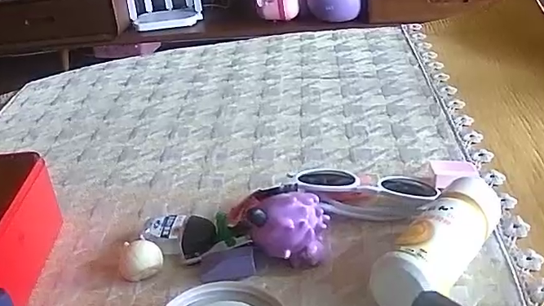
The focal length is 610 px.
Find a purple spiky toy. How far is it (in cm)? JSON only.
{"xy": [289, 223], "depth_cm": 37.6}
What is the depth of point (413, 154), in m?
0.498
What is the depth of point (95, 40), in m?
2.040
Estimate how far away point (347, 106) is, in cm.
59.6
